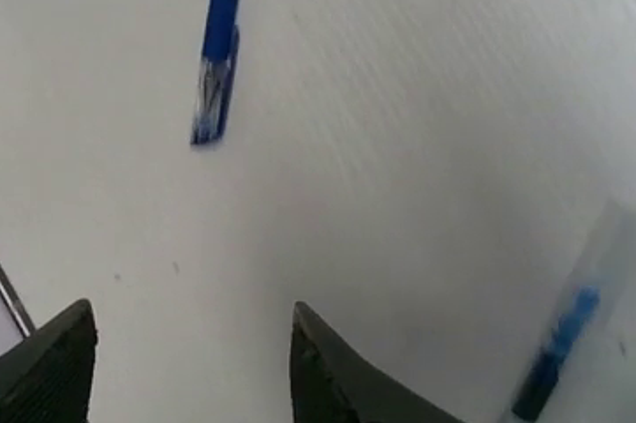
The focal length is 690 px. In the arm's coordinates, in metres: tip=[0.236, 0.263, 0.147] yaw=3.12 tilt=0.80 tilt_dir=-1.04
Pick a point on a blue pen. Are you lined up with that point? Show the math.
Blue pen: at (222, 34)
Spot straight below the gripper: (371, 214)
Offset right in the image ≈ -0.060 m
Offset up in the image ≈ 0.066 m
Image right, in the arm's axes = (cos(yaw), sin(yaw)) = (cos(3.12), sin(3.12)) = (-1.000, 0.022)
Image up, in the arm's axes = (-sin(yaw), cos(yaw)) = (-0.022, -1.000)
Move = offset right × image right + offset up × image up = -0.060 × (-1.000, 0.022) + 0.066 × (-0.022, -1.000) = (0.059, -0.067) m
Target = tip + move = (0.236, 0.263) + (0.059, -0.067) = (0.295, 0.196) m
Distance to move = √(0.059² + (-0.067)²) = 0.089 m
Lined up (within 0.02 m)? 0.089 ≥ 0.02, so no
